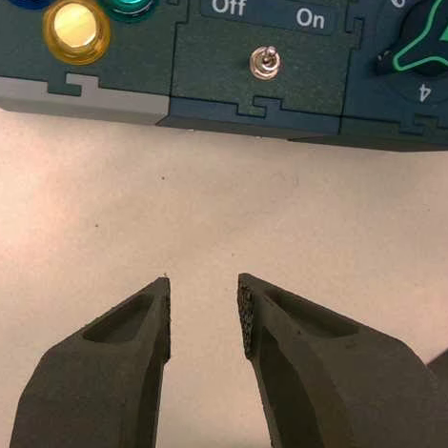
* **the yellow button at pixel (74, 26) z distance from camera:** 20.0 centimetres
* **the toggle switch at pixel (265, 61) real width:** 1.8 centimetres
* **distance from camera to the green knob at pixel (446, 33):** 21.9 centimetres
* **est. distance the green knob at pixel (446, 33) to the yellow button at pixel (74, 26):** 19.5 centimetres
